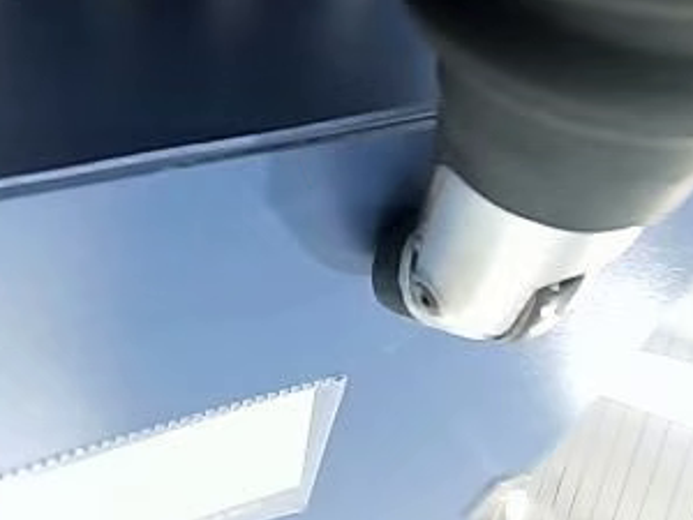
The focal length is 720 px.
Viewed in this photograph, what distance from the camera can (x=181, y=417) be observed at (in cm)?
12.9

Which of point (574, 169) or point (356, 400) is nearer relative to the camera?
point (574, 169)

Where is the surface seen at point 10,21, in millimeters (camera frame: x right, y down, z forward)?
(-45, -32, 90)

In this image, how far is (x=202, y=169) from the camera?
0.088m

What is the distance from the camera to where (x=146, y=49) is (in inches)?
3.66

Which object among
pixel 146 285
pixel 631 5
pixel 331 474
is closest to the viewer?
pixel 631 5

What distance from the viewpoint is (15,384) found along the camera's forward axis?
101mm

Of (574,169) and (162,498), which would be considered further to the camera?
(162,498)

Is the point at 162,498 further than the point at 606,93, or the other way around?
the point at 162,498

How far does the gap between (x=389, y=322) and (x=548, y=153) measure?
0.200 feet

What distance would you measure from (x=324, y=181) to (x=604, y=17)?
4.2cm

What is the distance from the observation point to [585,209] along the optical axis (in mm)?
83

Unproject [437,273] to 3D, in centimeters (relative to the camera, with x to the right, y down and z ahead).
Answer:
(1.2, 0.2, 10.2)

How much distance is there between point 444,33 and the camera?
7.2 centimetres

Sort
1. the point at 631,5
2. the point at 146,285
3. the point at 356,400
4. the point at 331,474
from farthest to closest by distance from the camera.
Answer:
the point at 331,474 > the point at 356,400 > the point at 146,285 > the point at 631,5

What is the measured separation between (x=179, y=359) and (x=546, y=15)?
2.99 inches

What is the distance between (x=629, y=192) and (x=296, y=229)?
0.138ft

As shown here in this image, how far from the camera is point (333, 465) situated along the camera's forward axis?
17.5 centimetres

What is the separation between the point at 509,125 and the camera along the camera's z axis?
76 millimetres

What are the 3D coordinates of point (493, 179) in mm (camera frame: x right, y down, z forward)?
(16, -9, 84)

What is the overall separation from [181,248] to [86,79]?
0.025 metres

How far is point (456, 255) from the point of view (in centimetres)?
9.7

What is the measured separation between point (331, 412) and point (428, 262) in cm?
5.9
